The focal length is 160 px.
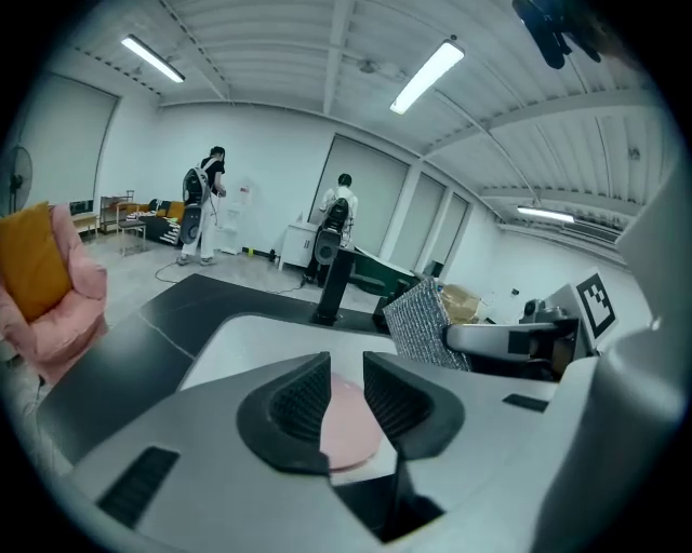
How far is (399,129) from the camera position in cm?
208.1

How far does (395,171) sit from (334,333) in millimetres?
3315

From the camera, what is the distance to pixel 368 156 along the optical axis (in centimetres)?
257.6

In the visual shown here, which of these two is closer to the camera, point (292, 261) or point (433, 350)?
point (433, 350)

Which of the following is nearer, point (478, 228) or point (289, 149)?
point (289, 149)

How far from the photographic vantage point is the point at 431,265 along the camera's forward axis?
12.168ft

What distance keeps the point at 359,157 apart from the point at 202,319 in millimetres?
3238

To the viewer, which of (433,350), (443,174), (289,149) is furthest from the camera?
(443,174)

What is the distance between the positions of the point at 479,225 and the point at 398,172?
2.395m

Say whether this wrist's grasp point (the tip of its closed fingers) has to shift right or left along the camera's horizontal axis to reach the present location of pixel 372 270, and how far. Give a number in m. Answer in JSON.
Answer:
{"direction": "right", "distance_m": 0.398}

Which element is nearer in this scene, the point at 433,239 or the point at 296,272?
the point at 296,272

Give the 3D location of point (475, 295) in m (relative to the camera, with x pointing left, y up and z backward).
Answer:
(-2.116, -0.342, -2.271)

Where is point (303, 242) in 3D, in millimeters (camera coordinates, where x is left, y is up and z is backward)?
(640, 479, -2344)

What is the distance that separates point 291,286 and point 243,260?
98.0 cm

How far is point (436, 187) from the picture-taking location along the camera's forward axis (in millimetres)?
2944

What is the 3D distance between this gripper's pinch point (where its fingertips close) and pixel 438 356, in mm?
91

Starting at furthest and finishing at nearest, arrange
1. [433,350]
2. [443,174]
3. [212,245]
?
1. [443,174]
2. [212,245]
3. [433,350]

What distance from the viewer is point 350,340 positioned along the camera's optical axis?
0.383m

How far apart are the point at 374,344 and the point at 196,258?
8.630 ft

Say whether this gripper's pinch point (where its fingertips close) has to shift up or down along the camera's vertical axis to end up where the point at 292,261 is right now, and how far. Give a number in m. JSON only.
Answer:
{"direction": "up", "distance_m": 0.248}

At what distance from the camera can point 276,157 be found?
2.226 metres

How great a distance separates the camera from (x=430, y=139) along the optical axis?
2051mm

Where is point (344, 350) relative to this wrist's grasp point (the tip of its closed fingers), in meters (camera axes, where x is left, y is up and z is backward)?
(0.013, -0.131, -0.265)

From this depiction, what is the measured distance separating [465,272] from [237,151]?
5.399m

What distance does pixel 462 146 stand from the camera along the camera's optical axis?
5.956 feet

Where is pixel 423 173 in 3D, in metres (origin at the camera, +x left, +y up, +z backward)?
(-1.541, 2.044, -2.794)

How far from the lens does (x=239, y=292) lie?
375 millimetres
